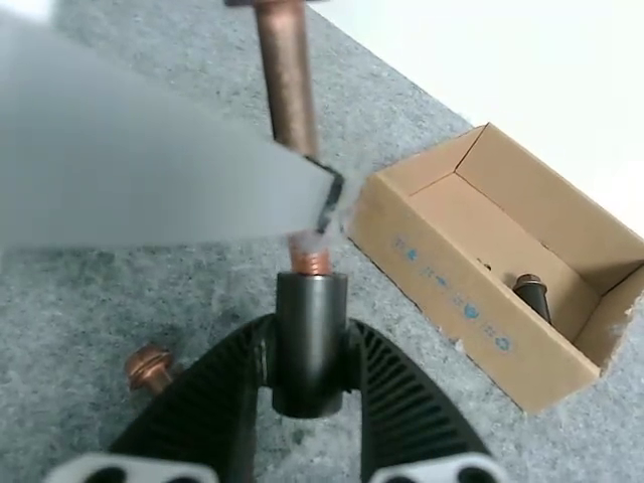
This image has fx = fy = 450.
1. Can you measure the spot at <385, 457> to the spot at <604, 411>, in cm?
24.0 centimeters.
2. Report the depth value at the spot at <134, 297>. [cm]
20.8 centimeters.
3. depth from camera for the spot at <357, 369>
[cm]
11.1 centimeters.
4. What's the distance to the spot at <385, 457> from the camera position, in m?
0.079 meters.
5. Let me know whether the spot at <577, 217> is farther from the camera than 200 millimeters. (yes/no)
Yes.
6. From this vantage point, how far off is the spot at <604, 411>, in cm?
26.0 centimeters.
